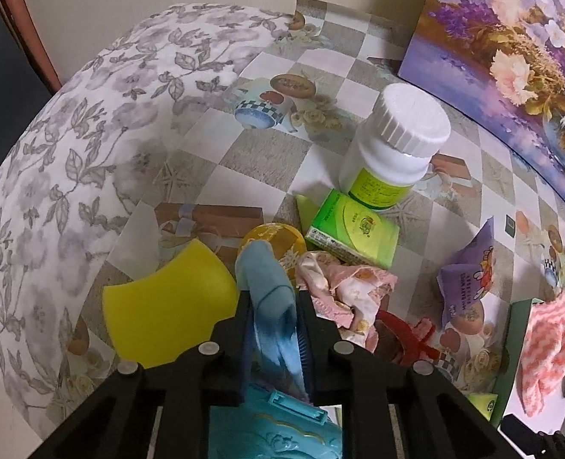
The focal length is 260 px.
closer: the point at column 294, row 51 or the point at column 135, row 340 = The point at column 135, row 340
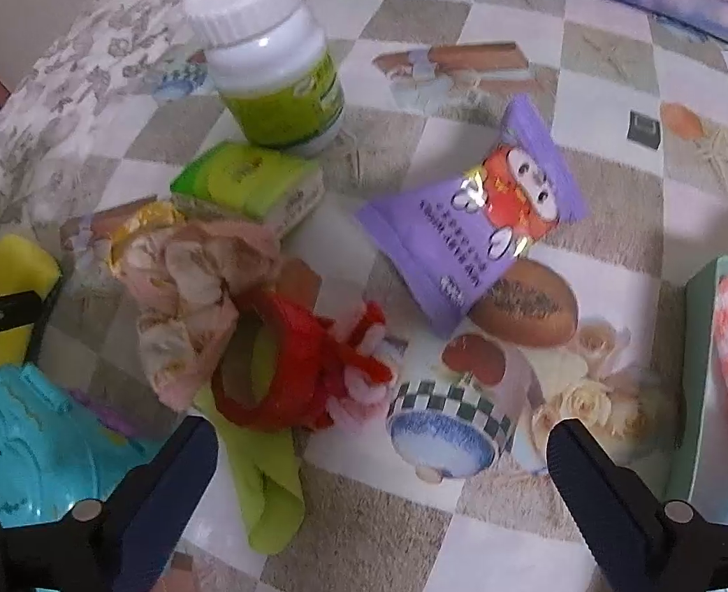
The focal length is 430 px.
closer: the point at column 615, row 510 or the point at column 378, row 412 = The point at column 615, row 510
